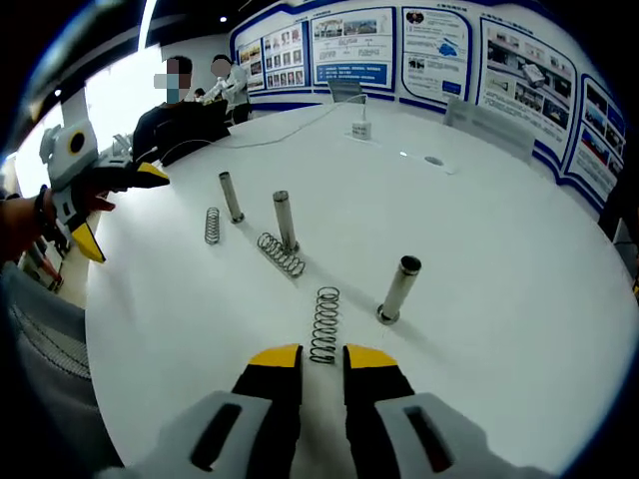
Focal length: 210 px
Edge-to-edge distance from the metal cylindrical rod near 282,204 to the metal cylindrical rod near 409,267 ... 86 millimeters
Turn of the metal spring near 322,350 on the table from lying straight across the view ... 84°
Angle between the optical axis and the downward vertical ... 46°
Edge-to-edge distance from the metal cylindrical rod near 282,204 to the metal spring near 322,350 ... 45 millimeters
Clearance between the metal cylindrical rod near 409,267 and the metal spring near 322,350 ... 28 millimeters
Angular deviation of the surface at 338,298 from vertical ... 90°
